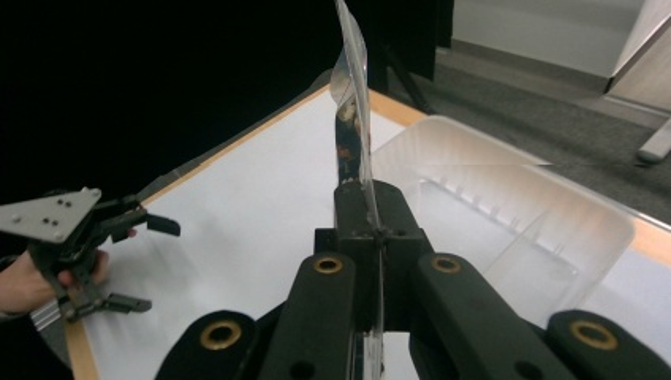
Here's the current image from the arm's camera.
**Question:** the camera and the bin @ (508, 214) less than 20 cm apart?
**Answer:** no

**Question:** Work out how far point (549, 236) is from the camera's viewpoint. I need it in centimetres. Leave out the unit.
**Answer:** 37.0

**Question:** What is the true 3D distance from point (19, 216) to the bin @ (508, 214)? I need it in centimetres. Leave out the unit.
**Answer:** 49.0

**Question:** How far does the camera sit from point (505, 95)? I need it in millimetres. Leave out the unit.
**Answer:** 1570

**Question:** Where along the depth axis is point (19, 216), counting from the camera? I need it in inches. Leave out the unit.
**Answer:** 12.1

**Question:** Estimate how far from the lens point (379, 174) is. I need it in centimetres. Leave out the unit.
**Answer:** 40.9

